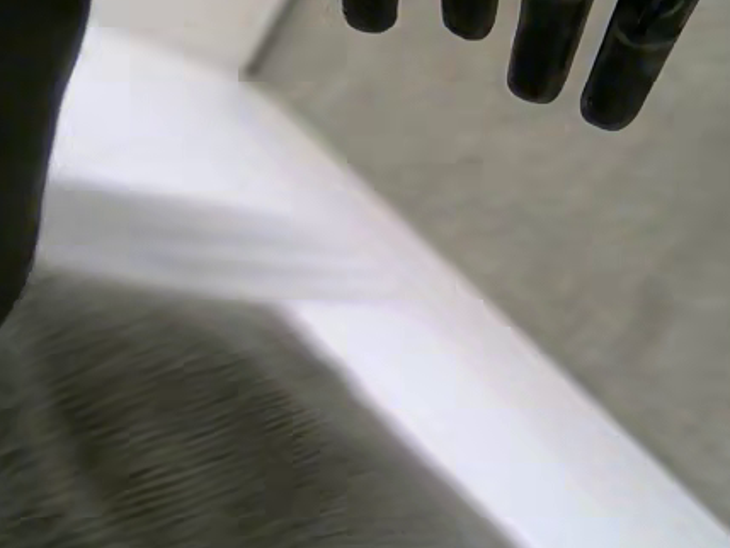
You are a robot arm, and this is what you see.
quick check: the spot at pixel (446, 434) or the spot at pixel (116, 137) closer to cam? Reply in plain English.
Looking at the spot at pixel (446, 434) and the spot at pixel (116, 137), what sits nearer the lens is the spot at pixel (446, 434).
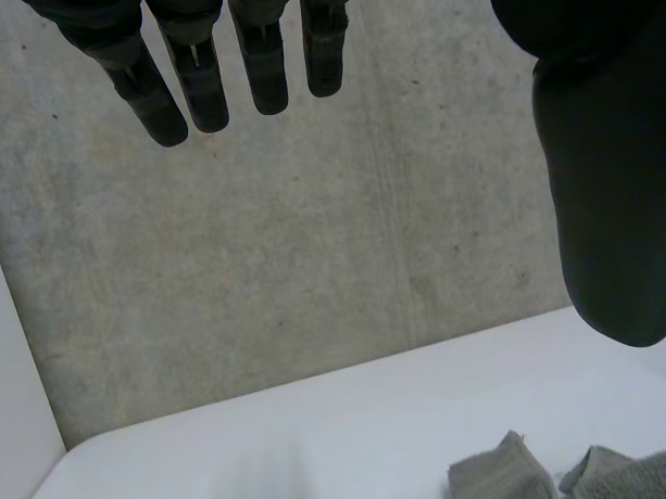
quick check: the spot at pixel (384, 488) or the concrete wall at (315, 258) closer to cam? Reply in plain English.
Looking at the spot at pixel (384, 488) and the concrete wall at (315, 258), what sits nearer the lens is the spot at pixel (384, 488).
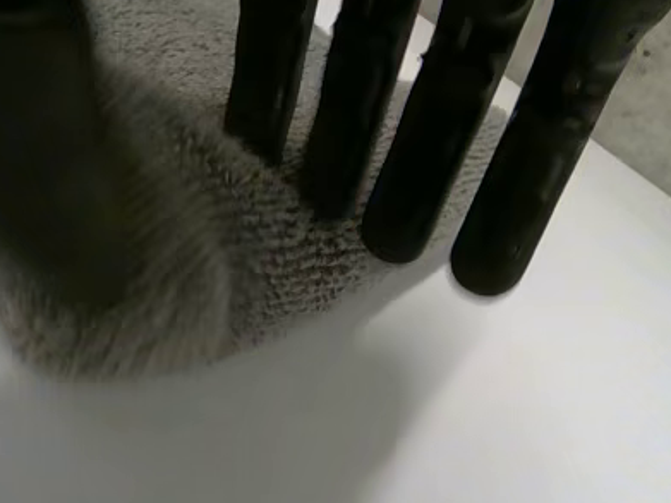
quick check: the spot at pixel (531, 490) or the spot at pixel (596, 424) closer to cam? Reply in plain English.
Looking at the spot at pixel (531, 490) and the spot at pixel (596, 424), what sits nearer the lens is the spot at pixel (531, 490).
